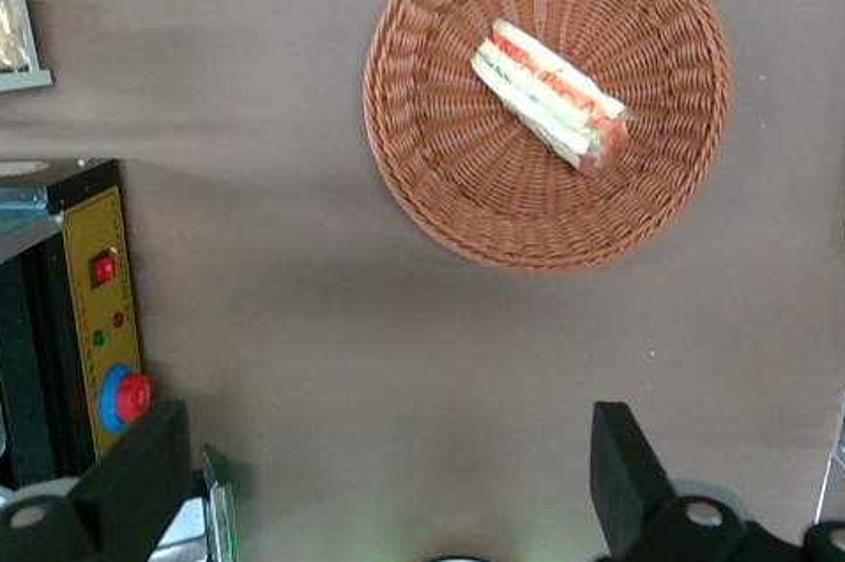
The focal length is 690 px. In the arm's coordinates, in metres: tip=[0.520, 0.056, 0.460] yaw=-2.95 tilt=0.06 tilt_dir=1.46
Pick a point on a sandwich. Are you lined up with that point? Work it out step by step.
Sandwich: pixel (552, 94)
Where the gripper would land: (438, 140)
Gap right in the picture ≈ 0.086 m
Gap up in the picture ≈ 0.048 m
Picture right, in the arm's axes = (cos(yaw), sin(yaw)) = (cos(-2.95), sin(-2.95)) = (-0.982, -0.190)
Picture up, in the arm's axes = (-sin(yaw), cos(yaw)) = (0.190, -0.982)
Move = gap right · picture right + gap up · picture up = 0.086 · (-0.982, -0.190) + 0.048 · (0.190, -0.982) = (-0.075, -0.063) m
New position = tip + move = (0.520, 0.056) + (-0.075, -0.063) = (0.445, -0.007) m
Distance to move = √((-0.075)² + (-0.063)²) = 0.098 m
Lined up (within 0.02 m)? 0.098 ≥ 0.02, so no
